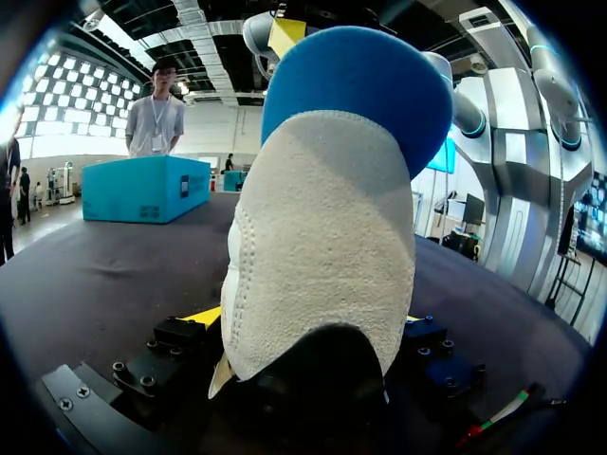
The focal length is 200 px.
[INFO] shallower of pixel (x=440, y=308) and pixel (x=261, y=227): pixel (x=261, y=227)
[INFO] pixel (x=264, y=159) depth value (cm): 6.0
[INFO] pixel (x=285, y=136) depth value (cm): 5.8
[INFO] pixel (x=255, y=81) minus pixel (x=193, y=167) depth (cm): 404.8
